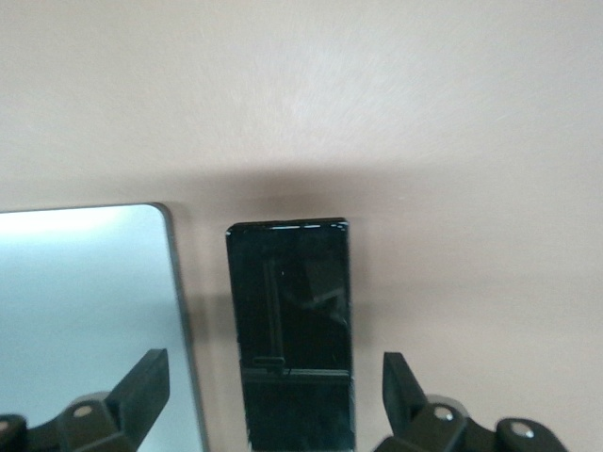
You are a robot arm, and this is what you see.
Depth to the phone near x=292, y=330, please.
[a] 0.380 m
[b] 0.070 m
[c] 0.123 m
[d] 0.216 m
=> d
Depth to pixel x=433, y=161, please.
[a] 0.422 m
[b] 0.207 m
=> b
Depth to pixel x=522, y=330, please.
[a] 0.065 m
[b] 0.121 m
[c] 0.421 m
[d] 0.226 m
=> d
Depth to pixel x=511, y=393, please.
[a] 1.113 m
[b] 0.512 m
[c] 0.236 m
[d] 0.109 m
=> c
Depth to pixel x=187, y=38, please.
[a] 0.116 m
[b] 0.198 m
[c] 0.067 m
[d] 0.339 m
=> b
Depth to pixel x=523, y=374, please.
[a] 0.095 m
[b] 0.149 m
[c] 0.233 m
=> c
